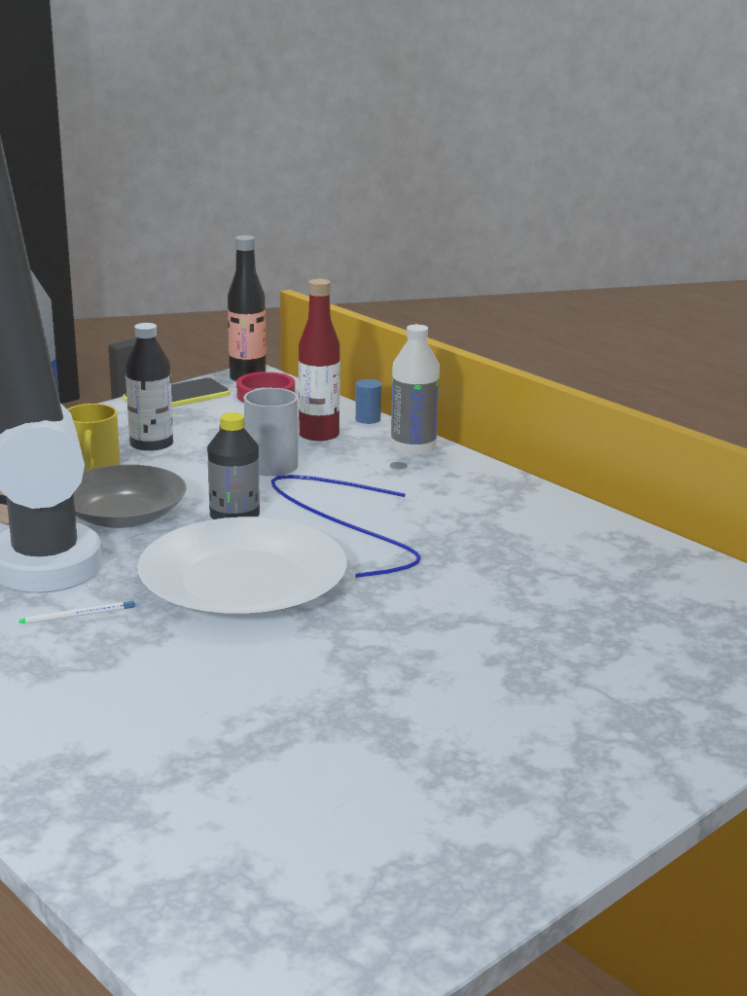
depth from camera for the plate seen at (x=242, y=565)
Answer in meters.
1.64
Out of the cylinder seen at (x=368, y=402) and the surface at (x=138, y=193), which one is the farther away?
surface at (x=138, y=193)
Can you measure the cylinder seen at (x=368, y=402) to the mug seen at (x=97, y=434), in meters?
0.42
